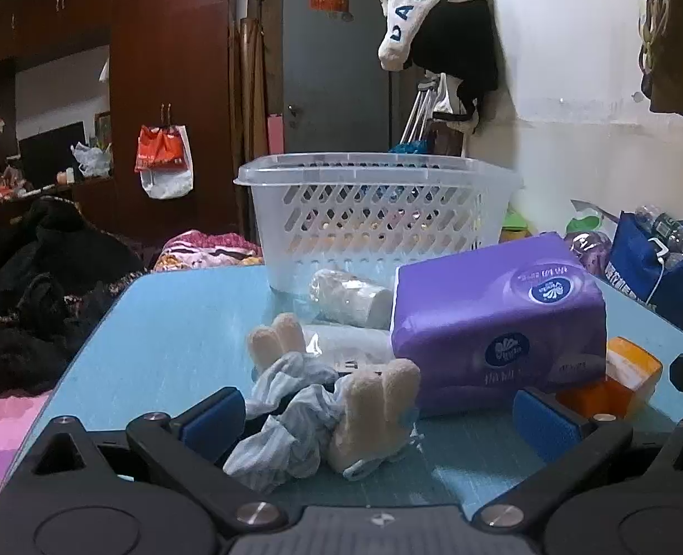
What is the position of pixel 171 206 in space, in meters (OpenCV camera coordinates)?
(-1.035, -0.433, 2.361)

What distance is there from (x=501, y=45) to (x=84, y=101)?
2.706 metres

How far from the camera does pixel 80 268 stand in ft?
3.583

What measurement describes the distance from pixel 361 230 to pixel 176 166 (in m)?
2.181

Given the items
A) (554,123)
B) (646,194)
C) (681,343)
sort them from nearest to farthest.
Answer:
1. (681,343)
2. (646,194)
3. (554,123)

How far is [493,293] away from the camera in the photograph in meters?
0.219

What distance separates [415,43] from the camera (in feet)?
4.075

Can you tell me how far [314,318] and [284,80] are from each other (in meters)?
2.519

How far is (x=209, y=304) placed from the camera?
0.408 m

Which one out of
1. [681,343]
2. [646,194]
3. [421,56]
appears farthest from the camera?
[421,56]

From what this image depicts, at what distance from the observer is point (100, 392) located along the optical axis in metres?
0.265

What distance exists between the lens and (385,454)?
0.198 m

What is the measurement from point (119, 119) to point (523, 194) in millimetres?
2231

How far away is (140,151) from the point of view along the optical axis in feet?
7.093

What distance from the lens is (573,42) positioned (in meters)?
0.926

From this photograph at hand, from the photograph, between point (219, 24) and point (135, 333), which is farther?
point (219, 24)

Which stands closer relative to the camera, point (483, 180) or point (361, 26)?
point (483, 180)

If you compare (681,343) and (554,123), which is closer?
(681,343)

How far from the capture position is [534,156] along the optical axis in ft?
4.001

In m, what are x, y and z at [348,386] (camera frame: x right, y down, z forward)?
(0.003, 0.050, 0.186)

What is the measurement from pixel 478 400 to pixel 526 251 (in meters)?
0.098

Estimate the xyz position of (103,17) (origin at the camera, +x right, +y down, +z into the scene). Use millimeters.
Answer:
(-1494, -1593, 1857)

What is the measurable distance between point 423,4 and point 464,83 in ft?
1.150
